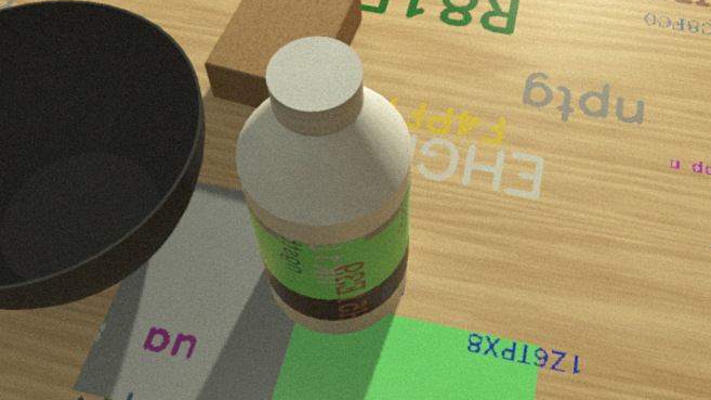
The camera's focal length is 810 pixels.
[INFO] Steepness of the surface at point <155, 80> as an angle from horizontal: 67 deg
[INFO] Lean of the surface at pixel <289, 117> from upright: 0 deg
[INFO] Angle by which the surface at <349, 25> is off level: 90 deg
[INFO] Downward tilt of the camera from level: 59 deg
